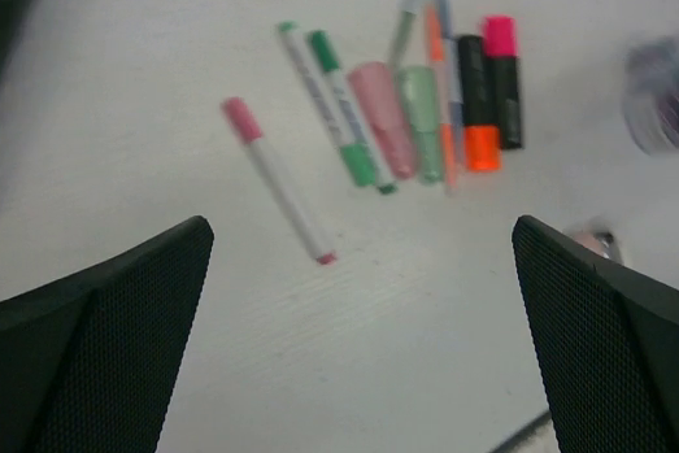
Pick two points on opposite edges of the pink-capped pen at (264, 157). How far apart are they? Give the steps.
Real span ≈ 12.3 cm
Edge pixels: (228, 98), (329, 262)
Span in pixels = √((329 − 228)² + (262 − 98)²) = 193 px
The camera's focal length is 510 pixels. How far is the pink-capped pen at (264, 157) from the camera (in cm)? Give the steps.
Distance = focal length × real span / span in pixels = 510 × 12.3 / 193 = 32.5 cm
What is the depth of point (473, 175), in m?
0.384
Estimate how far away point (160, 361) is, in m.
0.117
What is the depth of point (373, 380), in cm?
33.7
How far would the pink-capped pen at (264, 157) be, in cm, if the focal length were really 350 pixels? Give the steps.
Distance = focal length × real span / span in pixels = 350 × 12.3 / 193 = 22.3 cm
